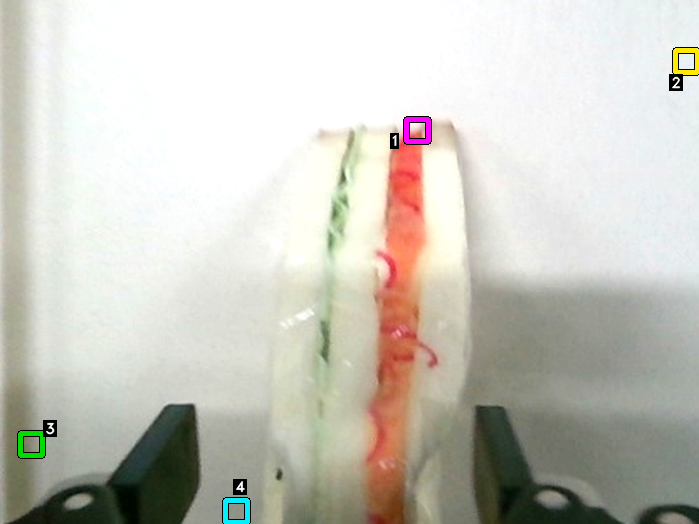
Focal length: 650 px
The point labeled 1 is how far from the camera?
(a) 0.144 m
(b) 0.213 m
b

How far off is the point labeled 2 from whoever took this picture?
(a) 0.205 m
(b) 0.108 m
a

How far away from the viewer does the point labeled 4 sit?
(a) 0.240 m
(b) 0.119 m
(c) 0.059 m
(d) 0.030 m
a

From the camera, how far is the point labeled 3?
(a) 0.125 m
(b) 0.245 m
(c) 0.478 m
b

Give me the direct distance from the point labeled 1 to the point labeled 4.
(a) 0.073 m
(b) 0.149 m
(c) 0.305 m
b

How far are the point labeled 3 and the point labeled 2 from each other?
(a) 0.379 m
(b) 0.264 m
b

